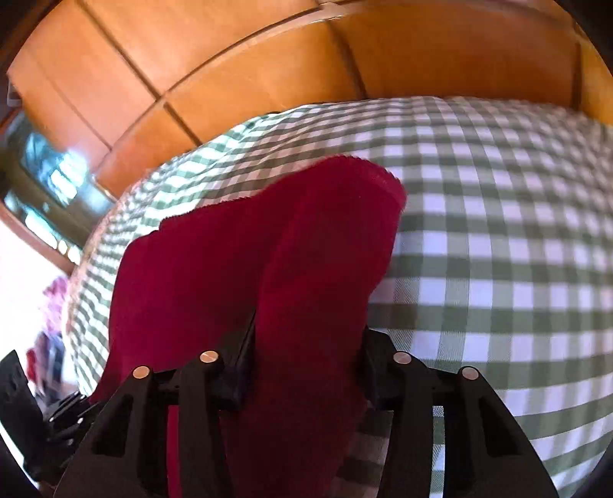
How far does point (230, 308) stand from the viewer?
0.118 metres

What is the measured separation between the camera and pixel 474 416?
0.145 feet

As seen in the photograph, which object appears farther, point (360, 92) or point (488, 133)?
point (360, 92)

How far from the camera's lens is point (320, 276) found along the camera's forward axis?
97mm

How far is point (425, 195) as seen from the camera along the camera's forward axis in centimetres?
14.7

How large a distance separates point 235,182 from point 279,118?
144mm

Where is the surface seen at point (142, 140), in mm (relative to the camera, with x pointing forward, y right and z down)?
(463, -437, -312)

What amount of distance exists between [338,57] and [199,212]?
0.985 ft

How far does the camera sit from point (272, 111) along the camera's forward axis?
370mm

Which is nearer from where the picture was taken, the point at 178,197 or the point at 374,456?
the point at 374,456

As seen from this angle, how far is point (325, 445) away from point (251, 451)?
0.028 metres

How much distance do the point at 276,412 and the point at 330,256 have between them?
6.7 cm

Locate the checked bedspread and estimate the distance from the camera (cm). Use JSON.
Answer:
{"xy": [498, 249], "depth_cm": 10.9}

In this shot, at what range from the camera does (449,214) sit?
133 mm

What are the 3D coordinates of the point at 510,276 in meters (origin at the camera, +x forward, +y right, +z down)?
(0.098, 0.117, 0.011)

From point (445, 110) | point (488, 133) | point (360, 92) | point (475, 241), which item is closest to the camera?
point (475, 241)

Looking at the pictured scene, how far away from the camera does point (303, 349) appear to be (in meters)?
0.084

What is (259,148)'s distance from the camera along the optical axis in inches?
11.23

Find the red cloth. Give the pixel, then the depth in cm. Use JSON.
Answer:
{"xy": [307, 249], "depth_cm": 10.2}
